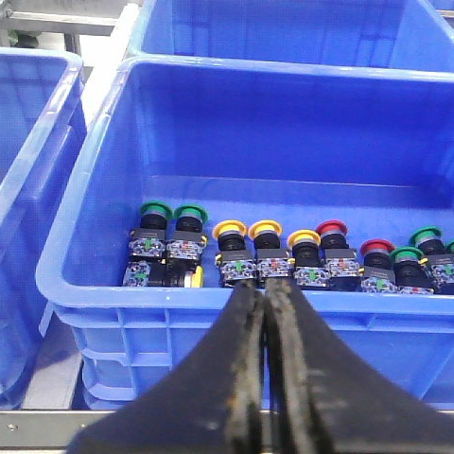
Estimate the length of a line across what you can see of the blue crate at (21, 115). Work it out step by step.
True size ≈ 33.9 cm
Edge pixels: (22, 50), (22, 393)
Size in pixels = 393 - 50 = 343 px
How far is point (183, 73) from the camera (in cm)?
51.0
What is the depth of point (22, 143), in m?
0.560
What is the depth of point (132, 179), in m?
0.510
